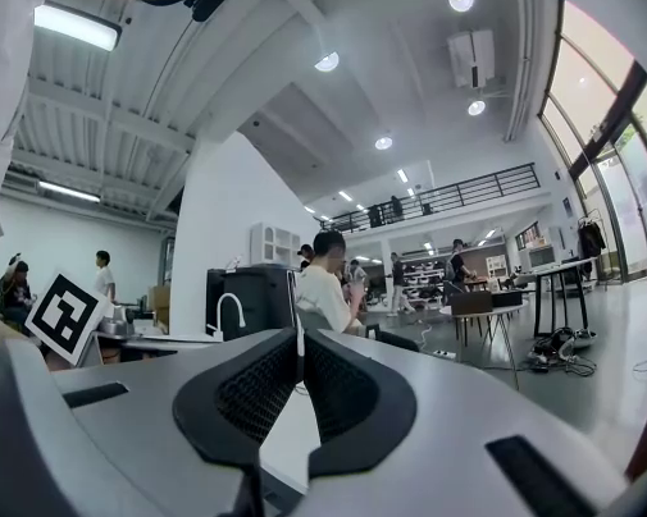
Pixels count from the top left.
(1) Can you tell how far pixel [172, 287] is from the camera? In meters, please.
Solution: Approximately 1.28 meters
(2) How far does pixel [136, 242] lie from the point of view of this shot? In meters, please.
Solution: Approximately 2.96 meters
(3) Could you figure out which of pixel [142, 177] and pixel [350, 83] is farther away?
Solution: Pixel [350, 83]
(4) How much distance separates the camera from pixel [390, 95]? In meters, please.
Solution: Approximately 3.86 meters
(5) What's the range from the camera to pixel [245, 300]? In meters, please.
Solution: Approximately 1.35 meters
